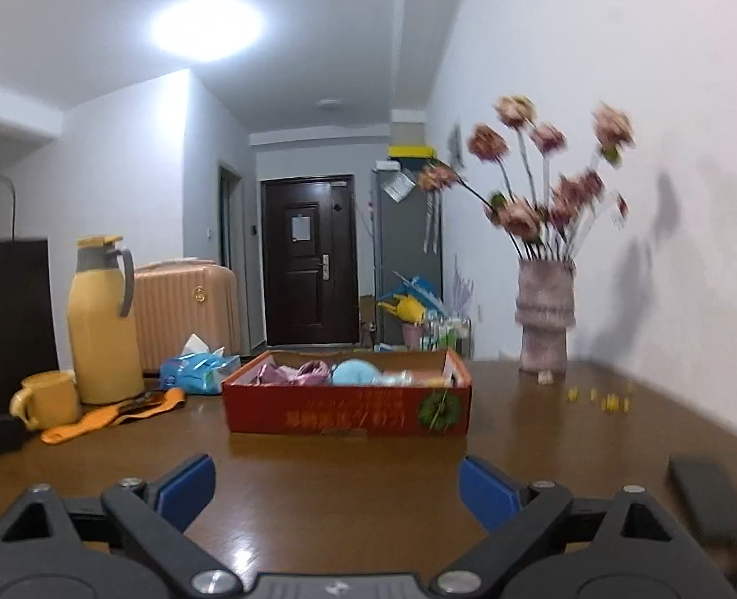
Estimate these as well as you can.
Input: If you measured from the camera, would the point at (433, 86) or the point at (58, 74) be closer?
Output: The point at (58, 74).
Input: Which sits in front relative to the camera, the point at (572, 358) or the point at (211, 236)?
Output: The point at (572, 358).
Input: What is the depth value of the point at (405, 128)? In feet, please.
Output: Around 12.7 feet.
Input: the point at (110, 210) further from lens than the point at (308, 100)
Yes or no?
Output: No.
Input: The point at (405, 128) from the point at (308, 100), distance? In feet, please.
Output: Around 3.3 feet.
